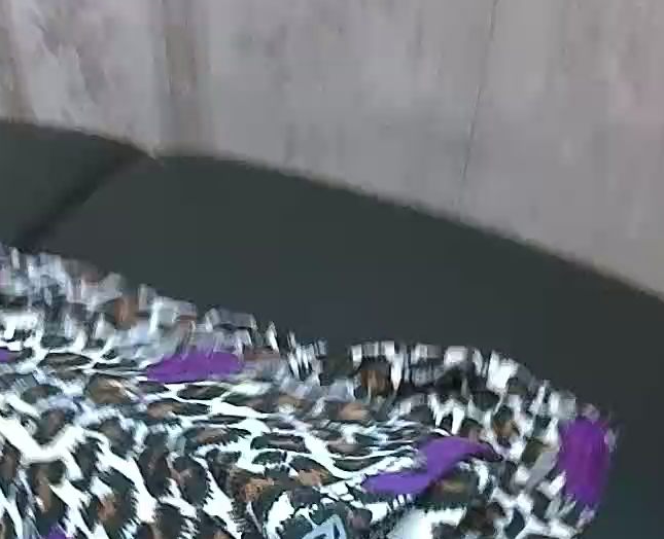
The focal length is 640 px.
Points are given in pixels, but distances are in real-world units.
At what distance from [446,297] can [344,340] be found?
0.061 m

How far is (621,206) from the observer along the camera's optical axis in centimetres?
35.1

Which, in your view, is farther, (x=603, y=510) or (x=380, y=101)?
(x=380, y=101)

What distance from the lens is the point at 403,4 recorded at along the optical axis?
336 mm

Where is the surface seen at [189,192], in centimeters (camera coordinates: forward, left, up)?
(37.0, 8.3, 4.7)

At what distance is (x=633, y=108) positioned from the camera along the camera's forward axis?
0.316 meters

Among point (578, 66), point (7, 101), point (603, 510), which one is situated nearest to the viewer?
point (603, 510)

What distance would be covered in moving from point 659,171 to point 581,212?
2.23 inches

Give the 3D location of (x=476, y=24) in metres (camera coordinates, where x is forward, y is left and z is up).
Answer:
(0.328, -0.080, 0.137)

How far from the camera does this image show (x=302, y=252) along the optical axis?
335 mm

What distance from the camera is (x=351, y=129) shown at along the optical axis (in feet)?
1.298

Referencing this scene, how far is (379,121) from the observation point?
0.387 metres

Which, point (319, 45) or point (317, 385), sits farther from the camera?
point (319, 45)

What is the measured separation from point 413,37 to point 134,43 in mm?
196

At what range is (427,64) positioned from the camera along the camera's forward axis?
353 millimetres

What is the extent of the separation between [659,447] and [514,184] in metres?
0.180

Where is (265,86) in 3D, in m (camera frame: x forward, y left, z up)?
(0.401, 0.041, 0.120)

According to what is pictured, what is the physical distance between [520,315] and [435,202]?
4.49 inches

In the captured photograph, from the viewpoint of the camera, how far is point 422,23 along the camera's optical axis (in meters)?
0.339

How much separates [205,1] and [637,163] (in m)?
0.277

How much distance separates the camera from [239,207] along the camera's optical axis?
14.22 inches

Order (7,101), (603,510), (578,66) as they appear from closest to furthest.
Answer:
1. (603,510)
2. (578,66)
3. (7,101)
